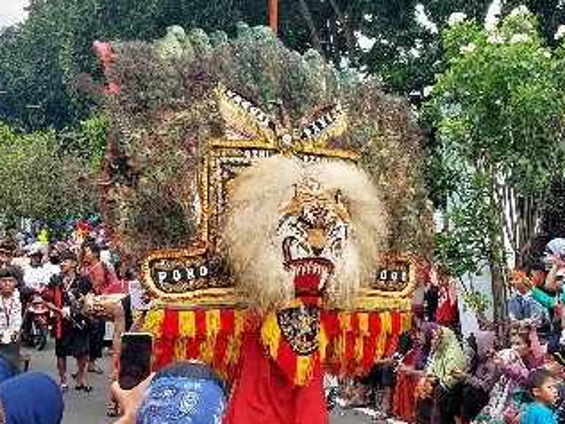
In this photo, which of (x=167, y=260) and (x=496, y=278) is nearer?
(x=167, y=260)

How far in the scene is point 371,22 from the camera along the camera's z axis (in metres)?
19.9

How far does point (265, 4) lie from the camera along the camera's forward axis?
2009 cm

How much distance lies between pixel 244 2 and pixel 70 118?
19.6m

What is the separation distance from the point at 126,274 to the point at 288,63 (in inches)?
66.6

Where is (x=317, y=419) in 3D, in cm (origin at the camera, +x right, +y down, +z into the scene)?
(21, 124, 536)

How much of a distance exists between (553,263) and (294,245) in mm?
4048

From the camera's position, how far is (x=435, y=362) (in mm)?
8523

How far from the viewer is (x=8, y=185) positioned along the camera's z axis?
2562cm

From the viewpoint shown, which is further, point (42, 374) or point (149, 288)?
point (149, 288)

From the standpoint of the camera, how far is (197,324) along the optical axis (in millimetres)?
5133

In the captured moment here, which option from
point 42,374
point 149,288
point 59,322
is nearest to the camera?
point 42,374

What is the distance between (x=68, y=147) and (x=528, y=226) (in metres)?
21.2

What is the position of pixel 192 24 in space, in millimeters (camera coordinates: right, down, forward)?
(-2034, -4240, 20588)

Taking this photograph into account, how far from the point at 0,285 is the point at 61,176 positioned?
14497 mm

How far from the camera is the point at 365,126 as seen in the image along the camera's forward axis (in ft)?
18.9

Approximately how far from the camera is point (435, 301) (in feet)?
35.8

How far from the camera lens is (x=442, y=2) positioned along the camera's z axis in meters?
15.3

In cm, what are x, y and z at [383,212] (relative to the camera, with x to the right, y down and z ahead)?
(61, 0, 544)

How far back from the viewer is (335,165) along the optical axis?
520 cm

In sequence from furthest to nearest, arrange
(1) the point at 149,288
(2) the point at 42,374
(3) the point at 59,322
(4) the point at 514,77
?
(3) the point at 59,322
(4) the point at 514,77
(1) the point at 149,288
(2) the point at 42,374

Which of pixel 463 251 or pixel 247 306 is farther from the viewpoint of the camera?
pixel 463 251

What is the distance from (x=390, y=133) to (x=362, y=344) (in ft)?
4.64
